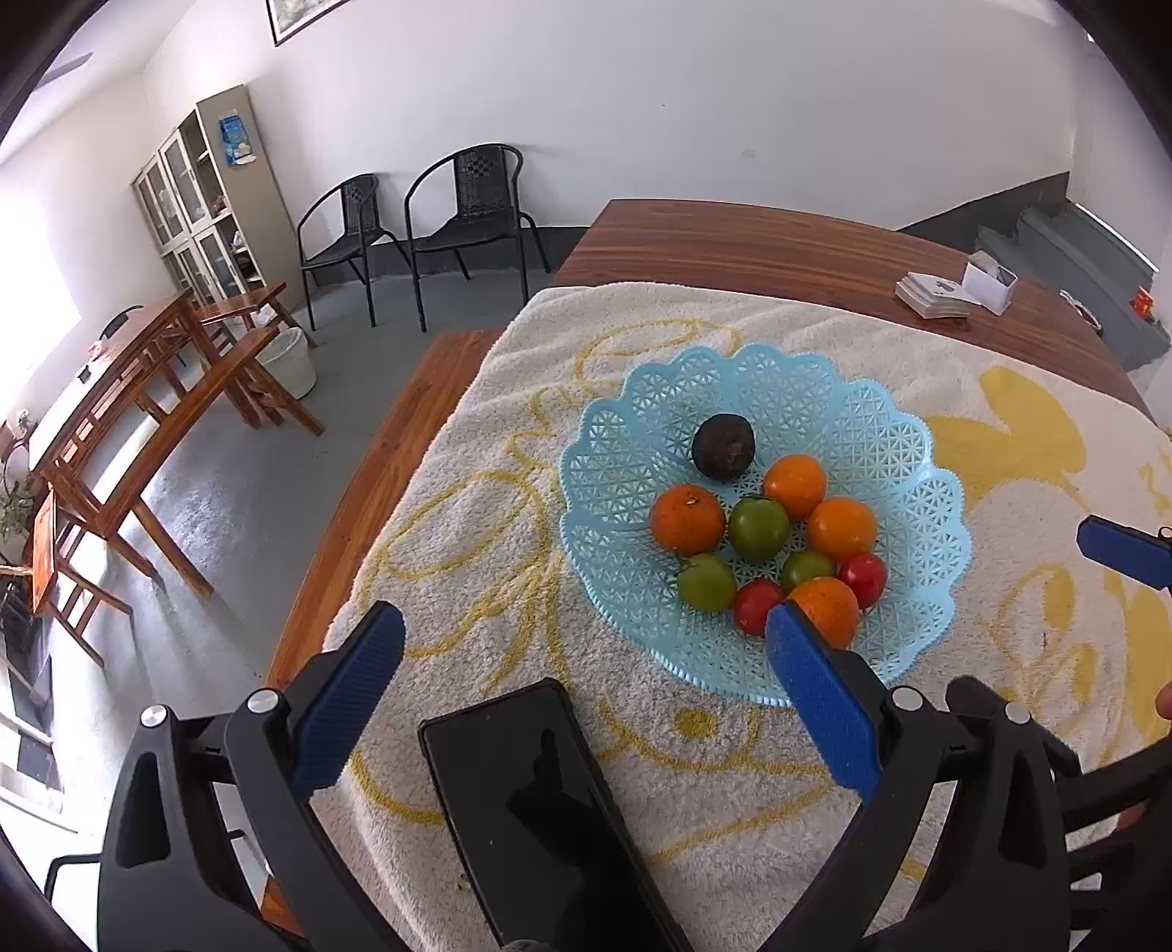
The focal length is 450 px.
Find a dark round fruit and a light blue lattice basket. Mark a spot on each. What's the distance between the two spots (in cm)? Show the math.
Dark round fruit: at (722, 444), depth ≈ 24.9 cm
Light blue lattice basket: at (632, 447), depth ≈ 26.0 cm
Offset in the image plane ≈ 5.1 cm
Depth offset = 26.0 − 24.9 = 1.1 cm
Straight-line distance = √(offset in the image plane² + depth offset²) = √(5.1² + 1.1²) = 5.2 cm
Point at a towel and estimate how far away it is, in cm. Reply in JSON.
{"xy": [734, 811], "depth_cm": 15.3}
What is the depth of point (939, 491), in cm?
18.8
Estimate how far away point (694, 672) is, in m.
0.151
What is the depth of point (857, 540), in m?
0.199
